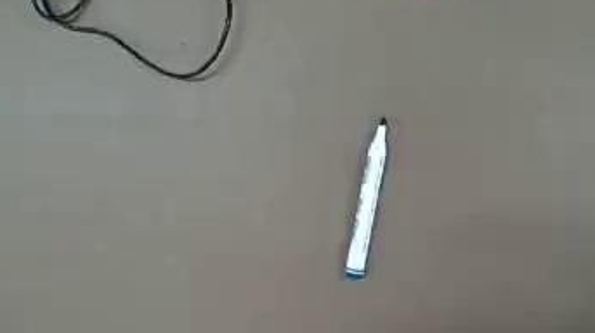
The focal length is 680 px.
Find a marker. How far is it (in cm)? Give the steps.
Pixel: (379, 148)
Opposite edges: (353, 279), (383, 120)
Span in the image = sqrt((383 - 353)**2 + (279 - 120)**2) = 162 px
True span ~ 13.5 cm
Distance = focal length * true span / span in the image = 680 * 13.5 / 162 = 56.7 cm
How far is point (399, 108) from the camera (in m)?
0.565
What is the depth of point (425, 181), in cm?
57.4
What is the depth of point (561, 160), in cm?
57.4
